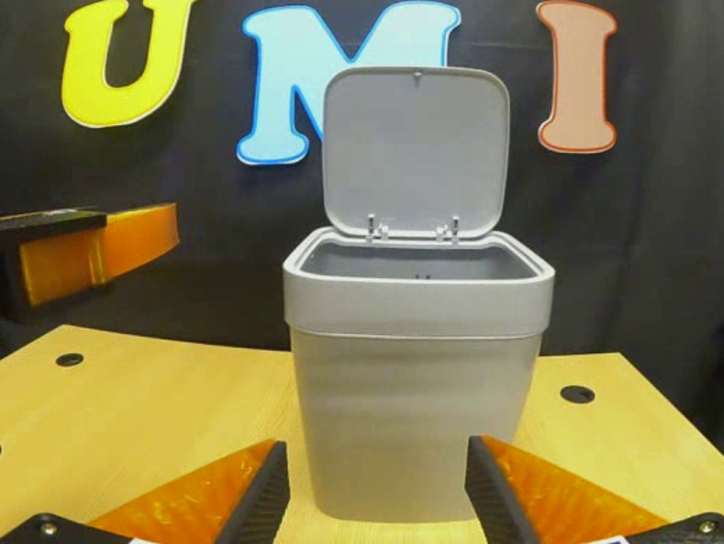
What depth would a depth sensor at the camera report for the grey bin at (418,290)? Measure in m. Number only.
=> 0.264
I need the actual distance from the lid at (412,116) to the grey bin at (418,290), not the on-screen one. Measure in m. Number only.
=> 0.247
Find the true width of the grey bin at (418,290). Measure in m. Number only.
=> 0.172
Grasp planning: width of the lid at (412,116)? Measure in m. Number only.
=> 0.192
